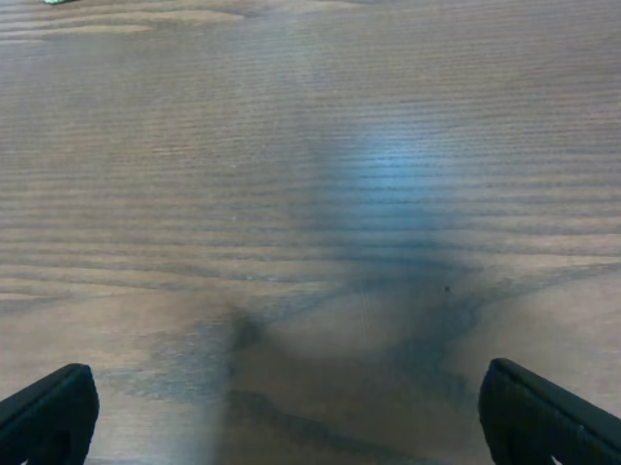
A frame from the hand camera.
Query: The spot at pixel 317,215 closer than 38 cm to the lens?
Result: Yes.
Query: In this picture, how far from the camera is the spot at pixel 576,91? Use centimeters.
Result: 22.6 cm.
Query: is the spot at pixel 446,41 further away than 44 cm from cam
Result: No.
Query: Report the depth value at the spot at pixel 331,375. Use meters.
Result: 0.170 m.
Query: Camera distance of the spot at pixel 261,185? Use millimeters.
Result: 210 mm.
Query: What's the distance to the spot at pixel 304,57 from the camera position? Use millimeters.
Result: 246 mm.
